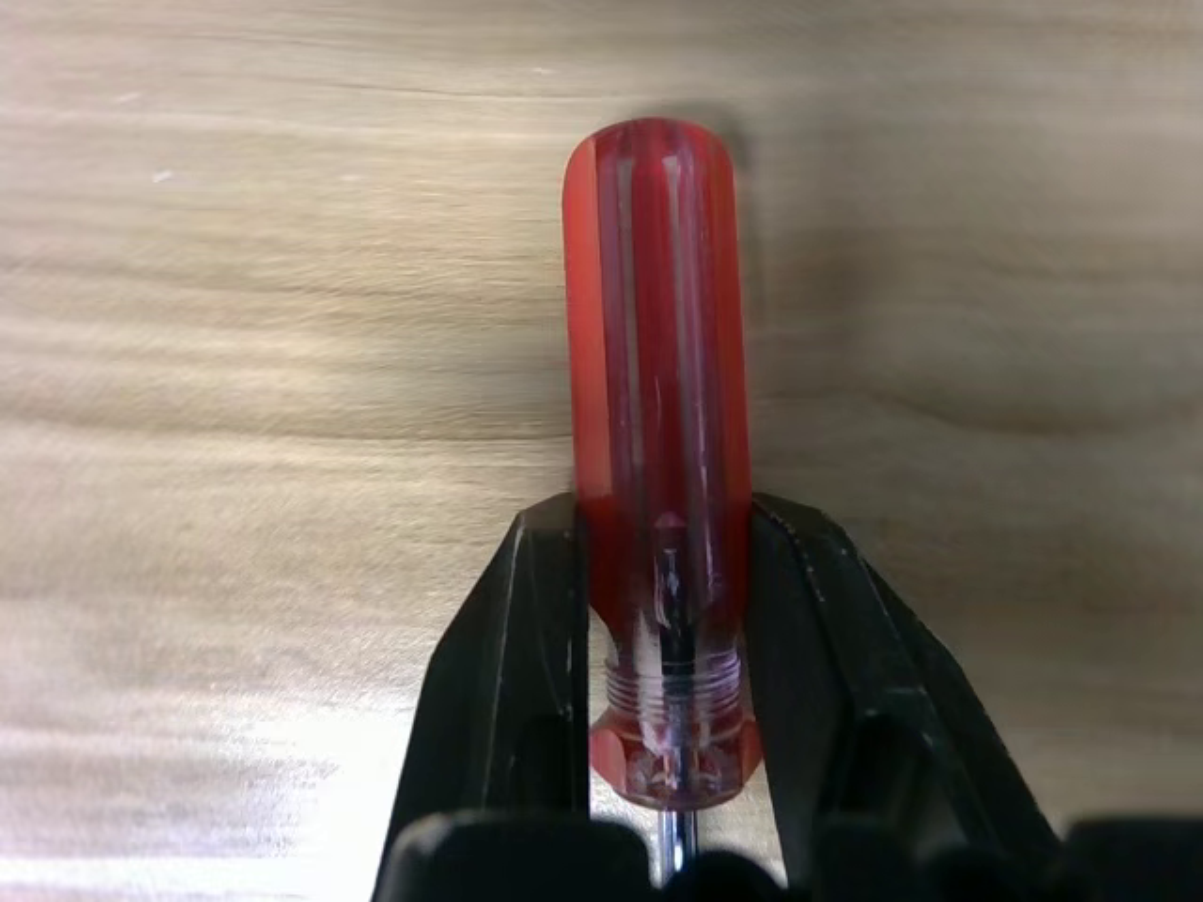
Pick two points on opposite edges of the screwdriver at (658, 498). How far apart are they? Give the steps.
Physical size ~ 2.2 cm
Opposite edges: (578, 503), (749, 493)
Size in the image = sqrt((749 - 578)**2 + (503 - 493)**2) = 171 px
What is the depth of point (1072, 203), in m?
0.112
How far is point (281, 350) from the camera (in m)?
0.116
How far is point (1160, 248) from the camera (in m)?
0.112
